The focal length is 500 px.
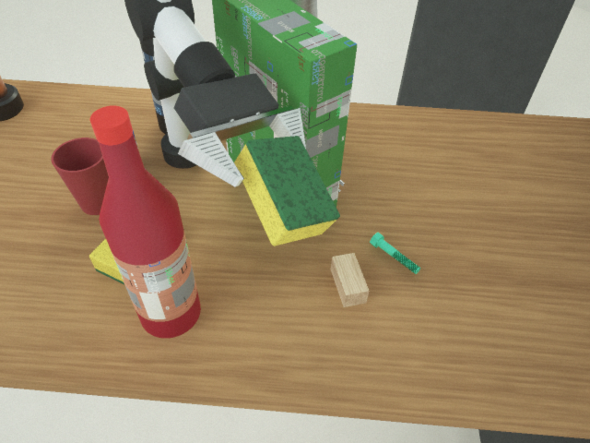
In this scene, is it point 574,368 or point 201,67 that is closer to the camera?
point 201,67

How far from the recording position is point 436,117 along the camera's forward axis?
0.906 m

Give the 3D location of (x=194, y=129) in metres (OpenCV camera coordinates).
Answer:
(-0.096, -0.088, 0.479)

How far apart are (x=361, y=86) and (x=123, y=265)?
2.297 m

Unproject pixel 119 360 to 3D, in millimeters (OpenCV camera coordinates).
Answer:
(-206, 163, 585)

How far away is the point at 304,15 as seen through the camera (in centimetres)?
56.5

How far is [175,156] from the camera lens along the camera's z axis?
2.550 feet

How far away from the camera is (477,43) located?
2051 mm

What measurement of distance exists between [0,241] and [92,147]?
18.3 cm

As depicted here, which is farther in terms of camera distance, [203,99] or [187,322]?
[187,322]

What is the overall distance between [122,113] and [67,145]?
0.337 m

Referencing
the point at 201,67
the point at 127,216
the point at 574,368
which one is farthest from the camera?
the point at 574,368

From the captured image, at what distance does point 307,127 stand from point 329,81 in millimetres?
57

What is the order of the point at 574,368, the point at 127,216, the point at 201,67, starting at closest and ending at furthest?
the point at 127,216 → the point at 201,67 → the point at 574,368

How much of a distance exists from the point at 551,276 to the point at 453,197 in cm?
18.1

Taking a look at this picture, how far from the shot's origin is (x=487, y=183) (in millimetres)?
796

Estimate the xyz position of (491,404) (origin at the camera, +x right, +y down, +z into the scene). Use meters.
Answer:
(0.222, 0.206, 0.561)

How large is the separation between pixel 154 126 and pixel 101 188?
20.9 centimetres

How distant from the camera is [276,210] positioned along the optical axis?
1.492 feet

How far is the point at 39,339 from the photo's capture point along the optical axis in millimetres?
600

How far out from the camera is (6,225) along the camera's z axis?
71.5 centimetres

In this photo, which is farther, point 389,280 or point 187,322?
point 389,280

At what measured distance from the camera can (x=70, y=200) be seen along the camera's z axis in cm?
74.9
